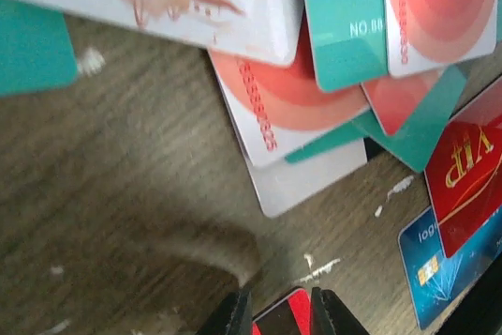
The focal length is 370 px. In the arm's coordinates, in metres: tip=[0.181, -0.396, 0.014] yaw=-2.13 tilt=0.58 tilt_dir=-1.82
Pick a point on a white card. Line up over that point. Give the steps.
White card: at (228, 1)
Spot straight below the gripper: (267, 298)
Offset right in the picture ~ -0.011 m
Offset up in the picture ~ 0.073 m
Picture right, in the arm's axes = (cos(yaw), sin(yaw)) = (cos(-2.13), sin(-2.13)) = (-0.531, -0.848)
Picture up, in the arm's axes = (-sin(yaw), cos(yaw)) = (0.848, -0.531)
Move = offset right * picture right + offset up * picture up = -0.011 * (-0.531, -0.848) + 0.073 * (0.848, -0.531) = (0.068, -0.029) m
Target = tip + move = (0.181, -0.396) + (0.068, -0.029) = (0.249, -0.425) m
Length of the move = sqrt(0.068**2 + (-0.029)**2) = 0.074 m
Lined up before moving (within 0.02 m)? 0.074 >= 0.02, so no
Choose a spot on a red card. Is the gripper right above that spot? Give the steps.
Red card: at (498, 138)
Spot straight below the gripper: (267, 298)
Offset right in the picture ~ 0.105 m
Offset up in the picture ~ 0.036 m
Picture right, in the arm's axes = (cos(yaw), sin(yaw)) = (cos(-2.13), sin(-2.13)) = (-0.531, -0.848)
Picture up, in the arm's axes = (-sin(yaw), cos(yaw)) = (0.848, -0.531)
Move = offset right * picture right + offset up * picture up = 0.105 * (-0.531, -0.848) + 0.036 * (0.848, -0.531) = (-0.025, -0.108) m
Target = tip + move = (0.181, -0.396) + (-0.025, -0.108) = (0.156, -0.504) m
Length of the move = sqrt((-0.025)**2 + (-0.108)**2) = 0.111 m
Lined up (within 0.02 m)? 0.111 >= 0.02, so no
